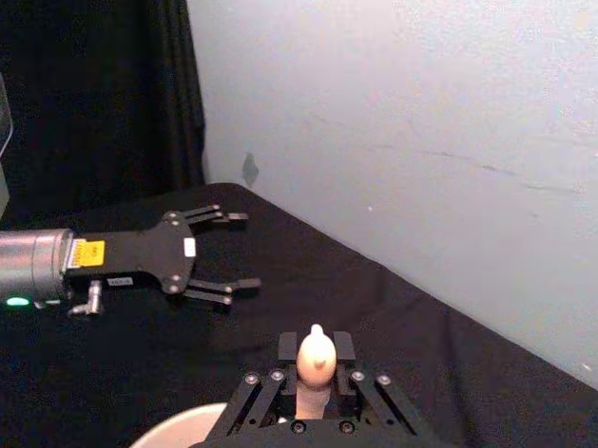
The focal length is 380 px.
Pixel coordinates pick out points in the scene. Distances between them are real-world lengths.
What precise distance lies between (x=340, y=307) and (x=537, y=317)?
0.205 meters

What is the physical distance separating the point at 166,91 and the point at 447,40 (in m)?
0.634

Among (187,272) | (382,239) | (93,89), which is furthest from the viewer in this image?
(93,89)

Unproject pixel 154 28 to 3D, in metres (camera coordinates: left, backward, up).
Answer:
(0.302, -0.776, 0.411)

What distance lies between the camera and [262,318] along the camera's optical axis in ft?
1.418

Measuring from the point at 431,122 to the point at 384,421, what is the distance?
14.50 inches

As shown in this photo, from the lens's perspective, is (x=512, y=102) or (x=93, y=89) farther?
(x=93, y=89)

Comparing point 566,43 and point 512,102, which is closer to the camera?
point 566,43

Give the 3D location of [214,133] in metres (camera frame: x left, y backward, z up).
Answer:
(0.195, -0.861, 0.209)

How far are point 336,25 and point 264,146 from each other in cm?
27.1

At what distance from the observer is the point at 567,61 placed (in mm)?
302

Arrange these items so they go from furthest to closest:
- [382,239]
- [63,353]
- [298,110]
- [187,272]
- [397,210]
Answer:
[298,110], [382,239], [397,210], [63,353], [187,272]

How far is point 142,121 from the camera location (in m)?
0.843

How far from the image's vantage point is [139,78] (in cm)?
80.8

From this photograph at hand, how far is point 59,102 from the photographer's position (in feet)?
2.429

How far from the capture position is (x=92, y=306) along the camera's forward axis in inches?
10.67

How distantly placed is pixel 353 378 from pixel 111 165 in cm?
84.9

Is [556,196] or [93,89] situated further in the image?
[93,89]

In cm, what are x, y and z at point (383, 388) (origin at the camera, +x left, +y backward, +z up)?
(-2.9, -12.8, -5.7)

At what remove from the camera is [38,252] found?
270mm

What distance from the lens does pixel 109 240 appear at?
303 mm

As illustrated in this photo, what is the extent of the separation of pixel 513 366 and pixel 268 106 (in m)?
0.527

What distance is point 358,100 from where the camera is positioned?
490mm
